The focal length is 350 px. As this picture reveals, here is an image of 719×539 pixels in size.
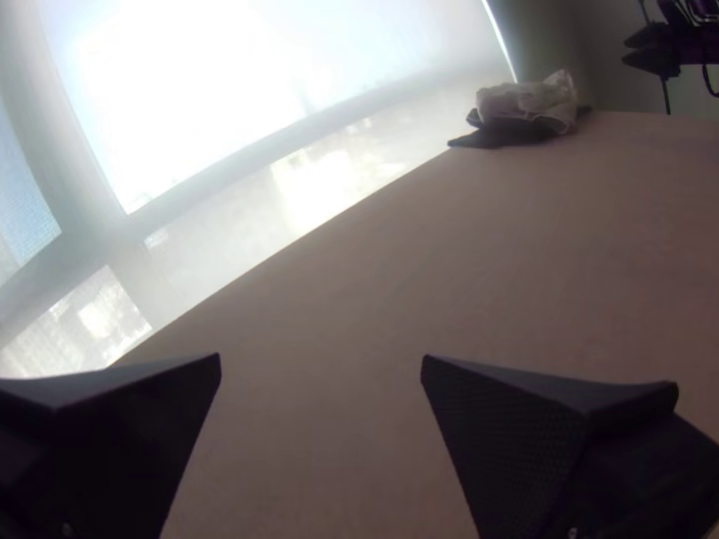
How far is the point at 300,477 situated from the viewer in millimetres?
172

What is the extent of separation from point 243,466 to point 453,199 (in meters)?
0.376

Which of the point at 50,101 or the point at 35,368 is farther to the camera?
the point at 35,368

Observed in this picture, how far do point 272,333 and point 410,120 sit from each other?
720mm

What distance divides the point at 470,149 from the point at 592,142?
0.757 ft

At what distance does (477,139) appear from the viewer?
0.634m

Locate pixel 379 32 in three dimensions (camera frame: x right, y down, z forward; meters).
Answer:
(0.069, -0.593, 0.716)

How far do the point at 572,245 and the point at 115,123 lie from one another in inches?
27.81

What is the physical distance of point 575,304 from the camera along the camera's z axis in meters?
0.210

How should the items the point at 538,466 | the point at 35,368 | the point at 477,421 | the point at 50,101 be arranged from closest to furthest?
the point at 538,466 → the point at 477,421 → the point at 50,101 → the point at 35,368

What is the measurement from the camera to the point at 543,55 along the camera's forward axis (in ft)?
3.058

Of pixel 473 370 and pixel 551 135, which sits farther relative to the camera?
pixel 551 135

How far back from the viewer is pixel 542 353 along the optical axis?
0.623 feet

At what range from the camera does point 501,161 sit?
0.485m

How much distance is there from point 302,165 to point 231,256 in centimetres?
24.2

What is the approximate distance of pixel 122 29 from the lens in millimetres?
412

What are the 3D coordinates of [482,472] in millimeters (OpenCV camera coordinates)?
(32, 50, 71)

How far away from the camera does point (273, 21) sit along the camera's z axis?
575mm

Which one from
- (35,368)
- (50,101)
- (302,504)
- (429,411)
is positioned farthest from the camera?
(35,368)

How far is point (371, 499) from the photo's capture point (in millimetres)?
149

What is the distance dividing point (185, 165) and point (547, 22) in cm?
123.7

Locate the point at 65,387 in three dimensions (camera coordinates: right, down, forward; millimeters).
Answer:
(-55, 23, 44)

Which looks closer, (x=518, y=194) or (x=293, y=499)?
(x=293, y=499)
